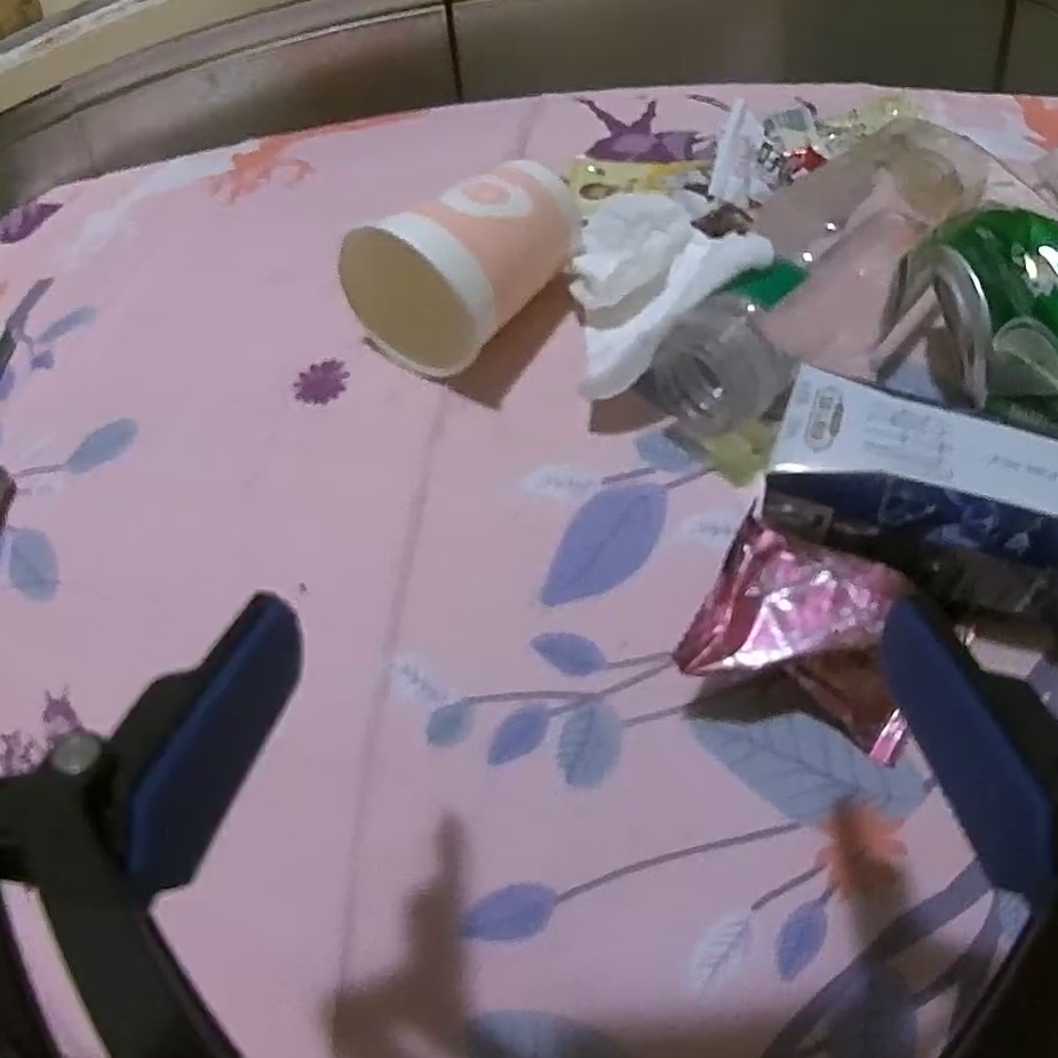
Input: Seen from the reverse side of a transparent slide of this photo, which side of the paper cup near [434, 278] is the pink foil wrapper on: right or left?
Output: Left
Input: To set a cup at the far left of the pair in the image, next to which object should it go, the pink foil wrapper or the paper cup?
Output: The paper cup
